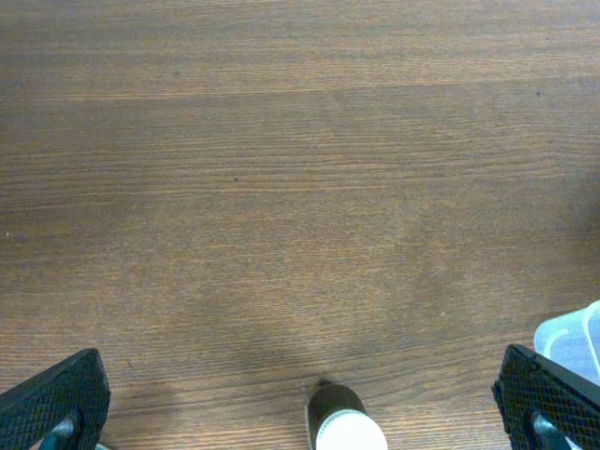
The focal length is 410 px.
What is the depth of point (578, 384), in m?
0.072
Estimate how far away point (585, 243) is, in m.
0.332
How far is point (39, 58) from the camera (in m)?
0.393
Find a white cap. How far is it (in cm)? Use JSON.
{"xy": [350, 431], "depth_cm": 17.7}
